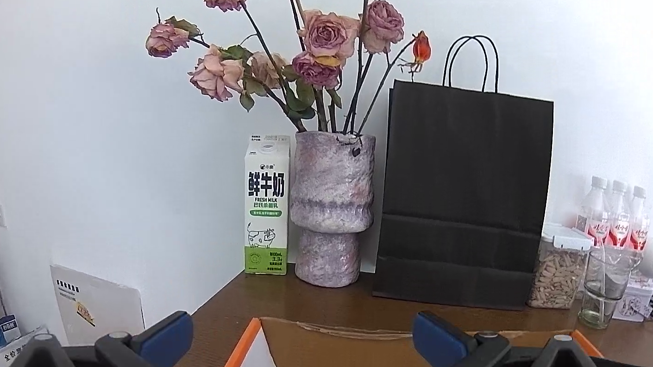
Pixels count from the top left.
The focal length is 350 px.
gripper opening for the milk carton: 0.073 m.
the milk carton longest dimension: 0.237 m.
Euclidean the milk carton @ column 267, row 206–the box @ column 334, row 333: 0.307 m.
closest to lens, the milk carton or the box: The box.
